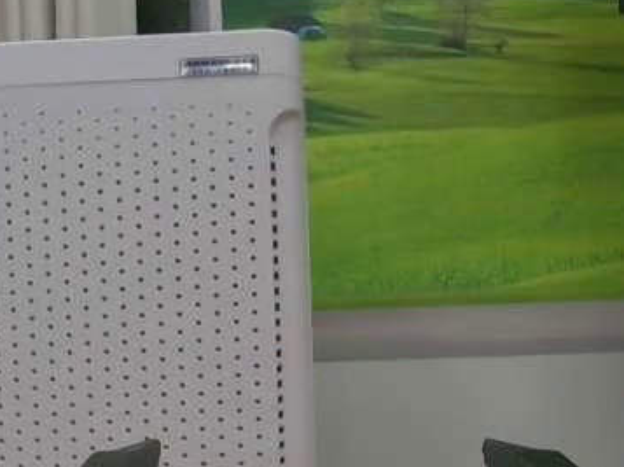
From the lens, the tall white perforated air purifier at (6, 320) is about 61 cm away.
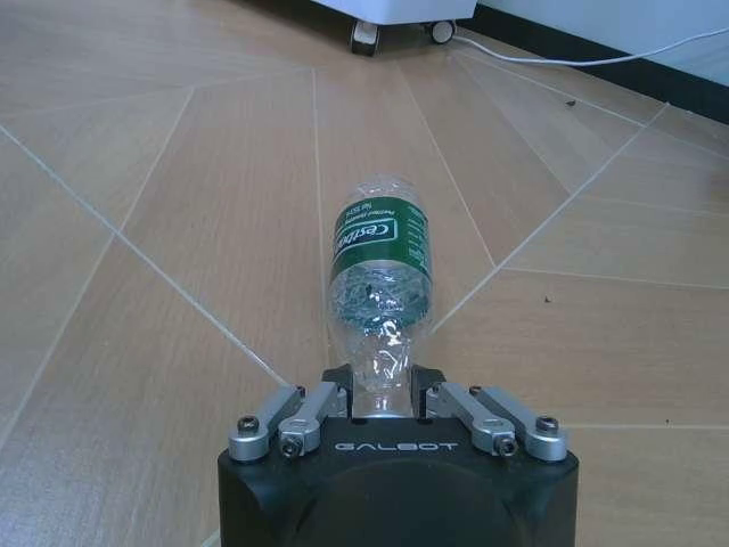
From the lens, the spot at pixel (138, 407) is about 22 cm away.
